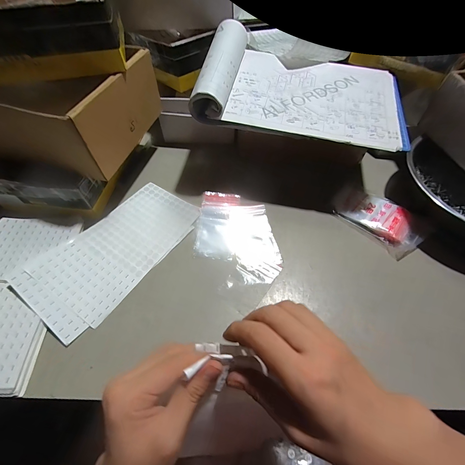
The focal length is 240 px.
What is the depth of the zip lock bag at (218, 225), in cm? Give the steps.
Opposite edges: (220, 193), (212, 258)
Actual span: about 10.8 cm
Span in the image = sqrt((220 - 212)^2 + (258 - 193)^2) = 65 px
Distance = focal length * actual span / span in the image = 240 * 10.8 / 65 = 39.9 cm
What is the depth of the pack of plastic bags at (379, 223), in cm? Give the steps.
Opposite edges: (340, 191), (417, 247)
Actual span: about 15.8 cm
Span in the image = sqrt((417 - 340)^2 + (247 - 191)^2) = 95 px
Distance = focal length * actual span / span in the image = 240 * 15.8 / 95 = 39.9 cm
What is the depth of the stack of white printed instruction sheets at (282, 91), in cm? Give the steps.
Opposite edges: (189, 96), (407, 130)
Actual span: about 34.9 cm
Span in the image = sqrt((407 - 189)^2 + (130 - 96)^2) = 221 px
Distance = focal length * actual span / span in the image = 240 * 34.9 / 221 = 37.9 cm
